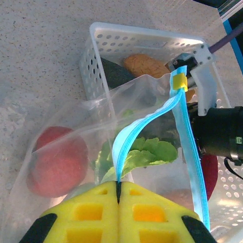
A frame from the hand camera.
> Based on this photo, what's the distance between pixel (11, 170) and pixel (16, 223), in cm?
Close to 6.3 cm.
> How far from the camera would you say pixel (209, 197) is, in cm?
I'd say 35.7 cm.
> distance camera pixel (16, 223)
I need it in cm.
Somewhere near 22.7 cm.
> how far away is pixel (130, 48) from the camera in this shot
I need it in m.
The depth is 0.338 m.
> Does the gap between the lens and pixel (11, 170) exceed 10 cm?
Yep
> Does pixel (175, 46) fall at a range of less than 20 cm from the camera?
Nope
